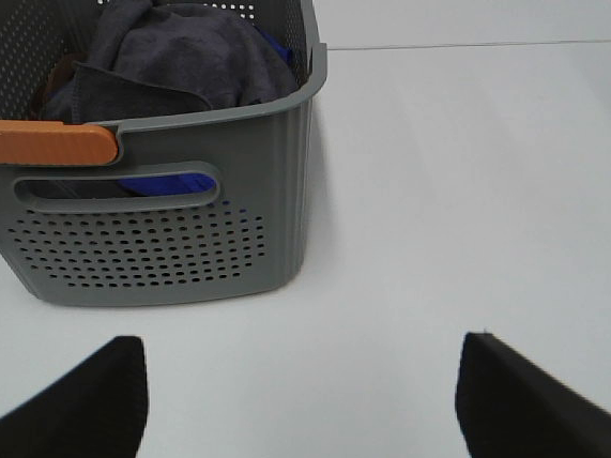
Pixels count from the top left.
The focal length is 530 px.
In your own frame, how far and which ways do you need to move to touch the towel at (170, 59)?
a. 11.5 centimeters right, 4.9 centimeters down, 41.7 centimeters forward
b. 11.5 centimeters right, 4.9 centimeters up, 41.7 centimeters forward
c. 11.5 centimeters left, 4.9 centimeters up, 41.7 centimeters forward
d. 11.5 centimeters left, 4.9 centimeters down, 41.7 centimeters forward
c.
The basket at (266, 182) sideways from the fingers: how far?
1.9 centimeters left.
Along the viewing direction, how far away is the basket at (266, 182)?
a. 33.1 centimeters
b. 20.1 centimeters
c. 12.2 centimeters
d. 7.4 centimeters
a.
